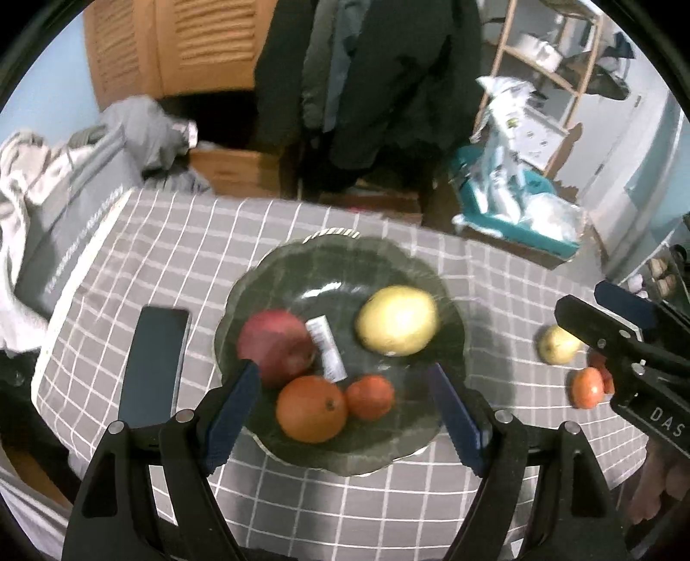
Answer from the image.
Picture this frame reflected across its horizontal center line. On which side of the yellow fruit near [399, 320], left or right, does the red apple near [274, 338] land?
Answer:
left
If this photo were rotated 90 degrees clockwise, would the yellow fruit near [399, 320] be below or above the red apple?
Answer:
below
